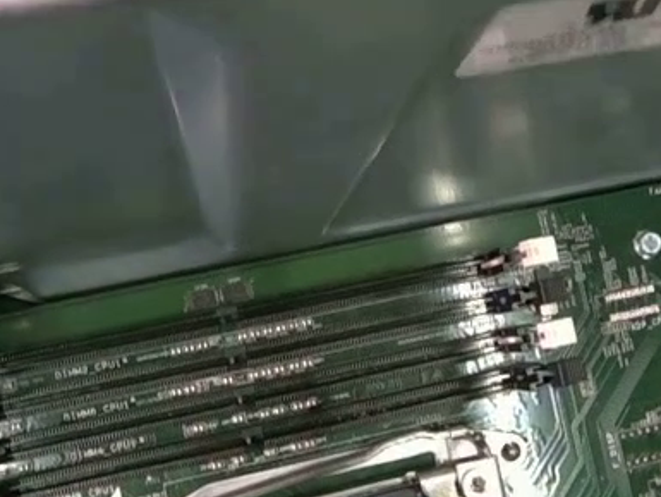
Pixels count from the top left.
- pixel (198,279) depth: 17.5 cm.
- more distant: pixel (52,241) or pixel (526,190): Pixel (526,190).
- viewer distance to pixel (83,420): 16.5 cm.
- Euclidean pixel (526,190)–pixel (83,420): 12.2 cm.
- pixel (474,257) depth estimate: 18.3 cm.
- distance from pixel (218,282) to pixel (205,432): 3.8 cm.
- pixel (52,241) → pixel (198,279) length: 5.1 cm.
